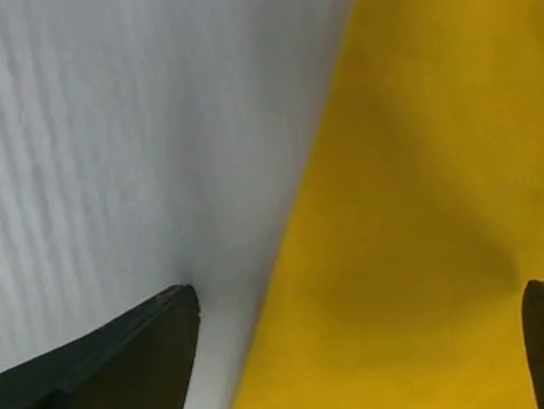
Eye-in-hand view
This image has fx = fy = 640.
Tell me the distance from the camera to the spot at pixel (x=375, y=194).
Answer:
0.139 m
the mat at (x=508, y=316) further than 0.3 m from cam
True or false?
Answer:
false
Work out how far the spot at pixel (x=49, y=83) is from the camera's viewpoint.
Answer:
0.130 m
Find the distance between the spot at pixel (x=285, y=199) and the camera.
Answer:
0.140 m
Distance of the spot at pixel (x=31, y=354) from the lens?
Answer:
0.154 m
What's the depth of the spot at pixel (x=61, y=134) in this frame?
Answer:
0.134 m
please estimate depth for the spot at pixel (x=473, y=266)
Answer:
0.147 m
If I'm looking through this camera, how far away is the spot at pixel (x=72, y=230)?
Answer:
0.142 m
